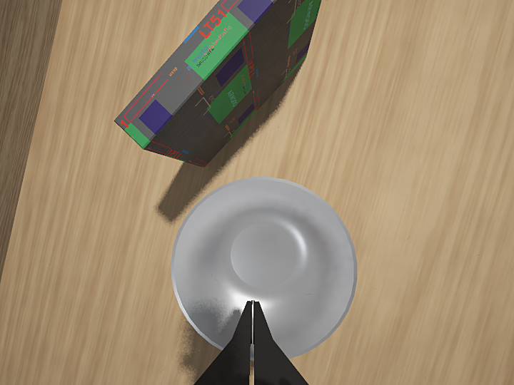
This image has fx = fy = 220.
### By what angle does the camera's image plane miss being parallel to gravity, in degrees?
86

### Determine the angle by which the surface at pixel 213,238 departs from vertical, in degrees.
52

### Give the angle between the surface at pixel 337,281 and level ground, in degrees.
55

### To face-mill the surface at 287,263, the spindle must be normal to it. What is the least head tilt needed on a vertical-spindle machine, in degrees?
0

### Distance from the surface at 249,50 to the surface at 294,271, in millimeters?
211

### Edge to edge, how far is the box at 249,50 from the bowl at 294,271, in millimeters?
33

